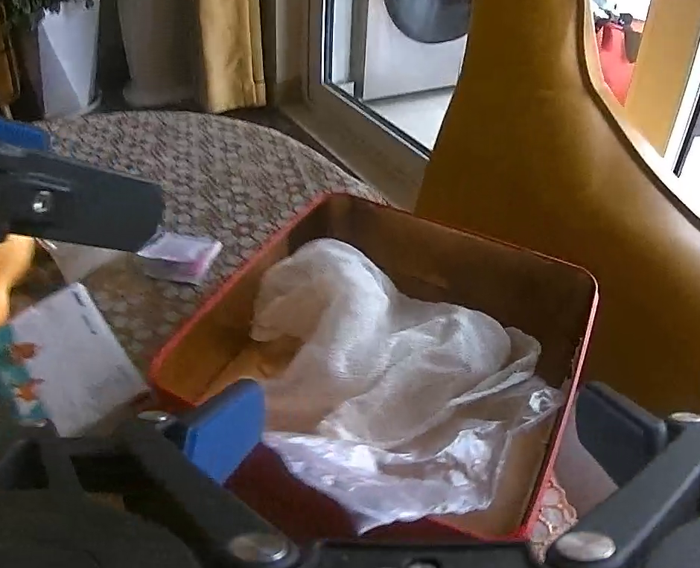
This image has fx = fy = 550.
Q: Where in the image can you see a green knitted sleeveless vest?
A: Not found
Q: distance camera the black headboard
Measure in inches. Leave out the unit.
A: Can't see any black headboard
Q: Of pixel (148, 45) and pixel (483, 327), which has the smaller depth?
A: pixel (483, 327)
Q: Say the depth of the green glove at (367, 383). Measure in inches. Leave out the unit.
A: Not found
Q: How far into the scene is the crumpled white gauze cloth at (377, 340), counting from the camera? Measure in inches. Leave out the unit.
A: 10.4
